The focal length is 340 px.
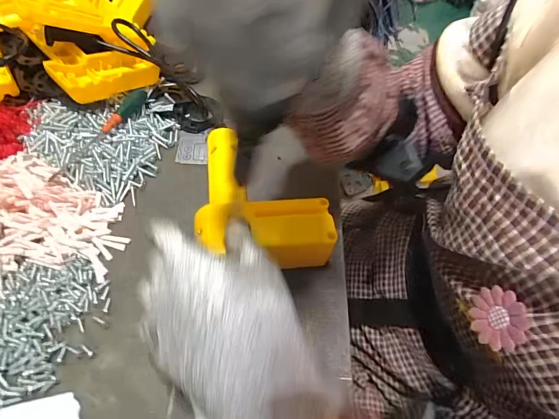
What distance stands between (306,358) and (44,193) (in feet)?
0.902

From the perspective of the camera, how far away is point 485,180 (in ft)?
0.745

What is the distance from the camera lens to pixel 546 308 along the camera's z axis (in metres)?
0.214

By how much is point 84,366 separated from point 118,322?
0.038 m

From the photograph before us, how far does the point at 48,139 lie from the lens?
324mm

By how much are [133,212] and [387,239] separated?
0.321m

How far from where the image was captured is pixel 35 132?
12.72 inches

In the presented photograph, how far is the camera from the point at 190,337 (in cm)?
17.4

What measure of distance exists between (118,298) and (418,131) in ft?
0.987

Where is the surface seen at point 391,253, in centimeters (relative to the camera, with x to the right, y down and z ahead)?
(14.1, 5.7, 44.8)

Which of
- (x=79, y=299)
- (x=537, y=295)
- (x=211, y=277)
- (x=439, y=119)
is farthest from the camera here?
(x=439, y=119)

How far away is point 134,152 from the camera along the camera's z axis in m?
0.350

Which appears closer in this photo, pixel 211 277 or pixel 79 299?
pixel 211 277

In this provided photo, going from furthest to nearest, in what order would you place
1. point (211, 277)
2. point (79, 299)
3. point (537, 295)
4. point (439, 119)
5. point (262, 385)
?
point (439, 119) → point (79, 299) → point (537, 295) → point (211, 277) → point (262, 385)

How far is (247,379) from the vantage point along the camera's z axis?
0.498 ft

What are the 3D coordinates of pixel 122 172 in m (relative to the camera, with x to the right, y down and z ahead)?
(-0.162, -0.038, 0.337)

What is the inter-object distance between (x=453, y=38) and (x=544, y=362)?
248 mm

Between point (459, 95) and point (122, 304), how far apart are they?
0.333 m

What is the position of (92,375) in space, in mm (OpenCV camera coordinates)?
(-140, 124, 243)

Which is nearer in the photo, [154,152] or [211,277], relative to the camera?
[211,277]

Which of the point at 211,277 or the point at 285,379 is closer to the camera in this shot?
the point at 285,379

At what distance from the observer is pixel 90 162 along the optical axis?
0.328m

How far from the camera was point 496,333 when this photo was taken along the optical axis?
22.9 cm
